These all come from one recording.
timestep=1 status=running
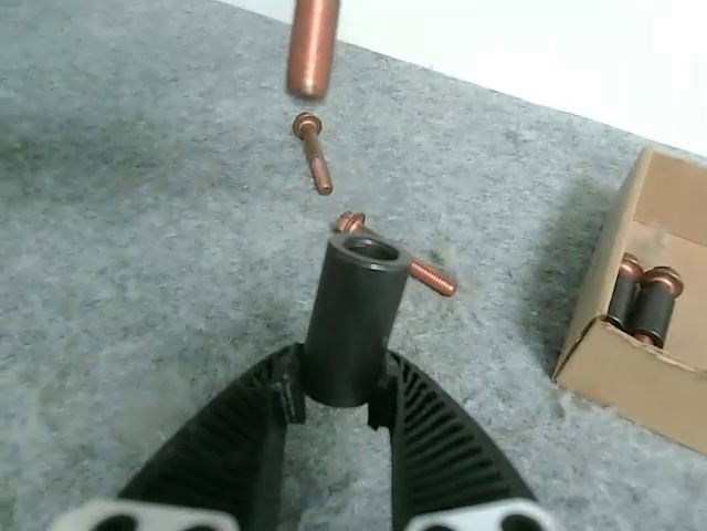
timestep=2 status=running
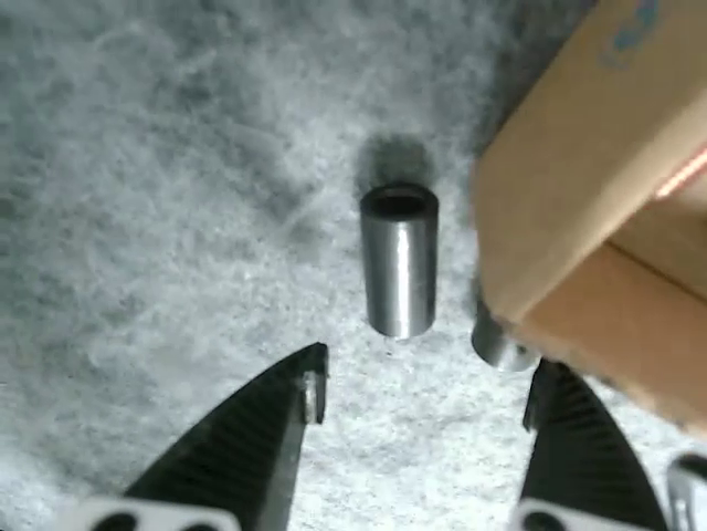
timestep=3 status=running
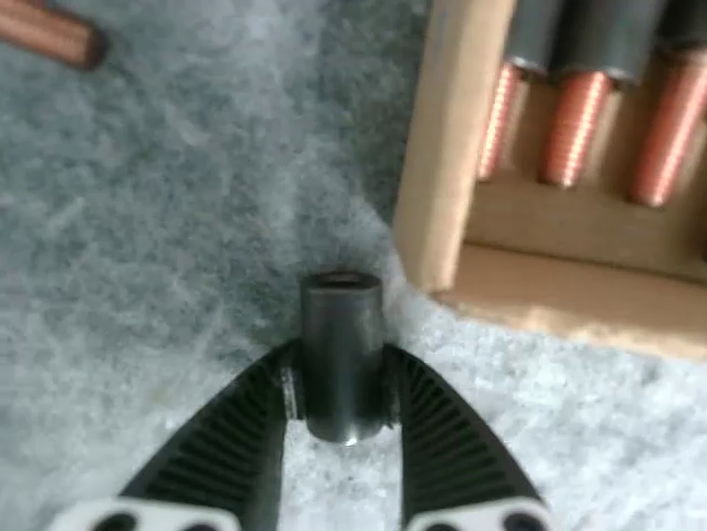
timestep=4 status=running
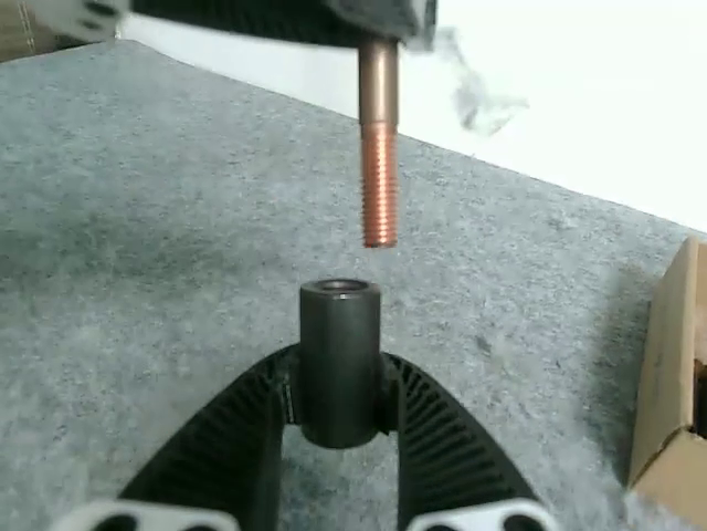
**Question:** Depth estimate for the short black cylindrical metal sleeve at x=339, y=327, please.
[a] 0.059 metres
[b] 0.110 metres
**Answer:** b

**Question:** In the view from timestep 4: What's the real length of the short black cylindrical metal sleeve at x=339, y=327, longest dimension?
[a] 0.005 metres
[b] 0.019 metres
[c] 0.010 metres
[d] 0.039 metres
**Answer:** d

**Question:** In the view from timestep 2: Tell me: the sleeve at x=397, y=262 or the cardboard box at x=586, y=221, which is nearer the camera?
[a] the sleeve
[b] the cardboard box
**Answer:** b

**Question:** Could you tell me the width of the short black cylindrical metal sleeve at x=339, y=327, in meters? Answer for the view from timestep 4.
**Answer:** 0.019 metres.

